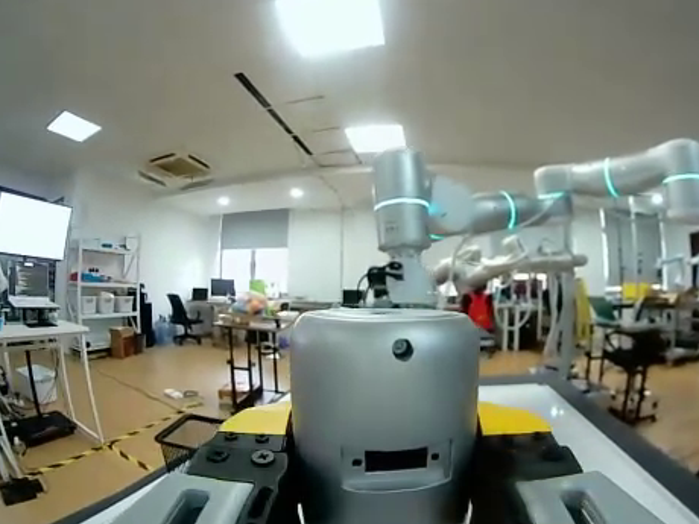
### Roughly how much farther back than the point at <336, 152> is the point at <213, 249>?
201 centimeters

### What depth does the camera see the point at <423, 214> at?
54 centimeters

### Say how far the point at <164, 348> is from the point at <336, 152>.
378 centimeters

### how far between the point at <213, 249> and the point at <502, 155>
515 centimeters

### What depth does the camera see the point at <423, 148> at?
354 centimeters

